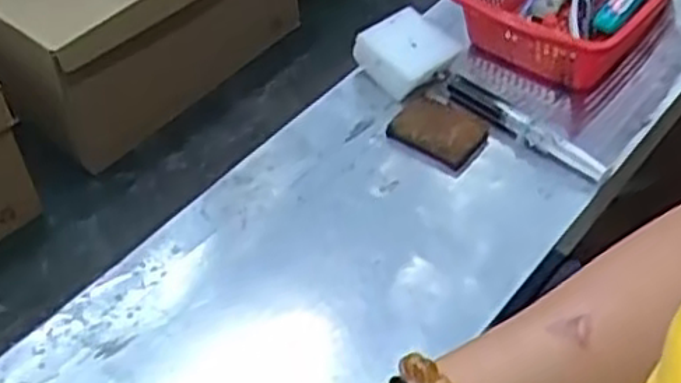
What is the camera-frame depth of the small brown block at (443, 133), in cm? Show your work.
Edges: (401, 107), (481, 149)
Real size parallel to the image plane ≈ 7.1 cm
Size in pixels = √((481 − 401)² + (149 − 107)²) = 90 px
Focal length ≈ 880 px
Depth = focal length × real size / size in pixels = 880 × 7.1 / 90 = 69.4 cm
